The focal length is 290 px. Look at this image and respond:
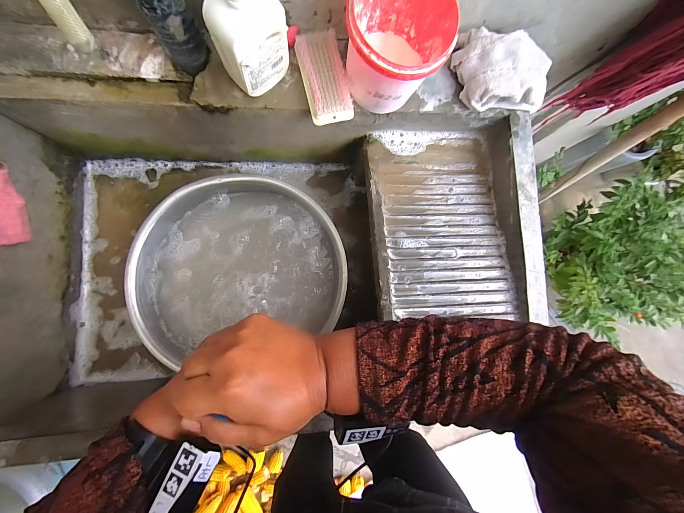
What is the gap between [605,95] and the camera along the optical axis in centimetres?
50.0

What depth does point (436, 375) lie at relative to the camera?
22.4 centimetres

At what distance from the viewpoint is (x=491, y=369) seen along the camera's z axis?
0.722 ft

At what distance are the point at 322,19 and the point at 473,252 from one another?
0.43 metres

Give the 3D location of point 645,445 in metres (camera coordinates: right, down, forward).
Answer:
(0.170, 0.106, 0.161)

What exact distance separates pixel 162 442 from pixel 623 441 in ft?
1.09

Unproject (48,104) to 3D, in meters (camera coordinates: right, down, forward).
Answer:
(-0.419, -0.217, 0.410)

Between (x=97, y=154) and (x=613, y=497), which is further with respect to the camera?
(x=97, y=154)

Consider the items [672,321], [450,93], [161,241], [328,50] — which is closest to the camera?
[328,50]

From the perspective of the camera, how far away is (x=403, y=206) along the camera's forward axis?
1.670 feet

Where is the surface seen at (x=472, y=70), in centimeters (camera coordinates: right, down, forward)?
(20.1, -28.6, 44.2)

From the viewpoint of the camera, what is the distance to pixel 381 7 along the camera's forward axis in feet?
1.30

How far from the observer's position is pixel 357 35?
0.33 m

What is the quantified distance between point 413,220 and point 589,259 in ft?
3.00

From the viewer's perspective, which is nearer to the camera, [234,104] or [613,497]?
[613,497]

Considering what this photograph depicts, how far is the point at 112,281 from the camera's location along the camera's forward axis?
58.7 cm

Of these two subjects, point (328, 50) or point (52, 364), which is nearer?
point (328, 50)

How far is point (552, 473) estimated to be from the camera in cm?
19.0

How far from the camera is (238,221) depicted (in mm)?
571

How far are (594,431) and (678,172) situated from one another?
1457 millimetres

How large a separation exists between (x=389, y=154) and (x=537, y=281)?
1.083 feet

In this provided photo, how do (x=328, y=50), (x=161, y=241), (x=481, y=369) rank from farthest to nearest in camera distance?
(x=161, y=241)
(x=328, y=50)
(x=481, y=369)

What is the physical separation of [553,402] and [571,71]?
26.12 inches
